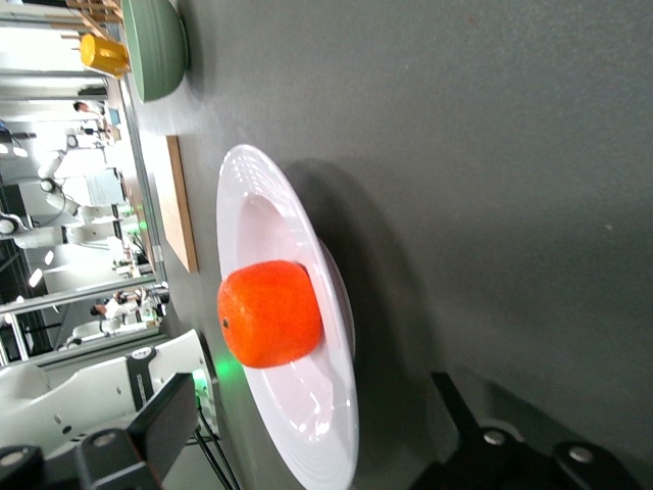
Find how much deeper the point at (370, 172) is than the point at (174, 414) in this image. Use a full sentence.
The extra depth of the point at (370, 172) over the point at (174, 414) is 2.0in.
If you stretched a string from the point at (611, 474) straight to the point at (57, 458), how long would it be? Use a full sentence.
The point at (611, 474) and the point at (57, 458) are 5.4in apart.
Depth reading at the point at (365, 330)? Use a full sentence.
The camera sees the point at (365, 330) at a depth of 8.4in.
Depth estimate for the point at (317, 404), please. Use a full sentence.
The point at (317, 404) lies at roughly 9.8in from the camera.
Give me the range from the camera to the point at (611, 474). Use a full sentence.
The picture puts the point at (611, 474) at a depth of 3.5in.
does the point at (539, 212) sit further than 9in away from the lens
no
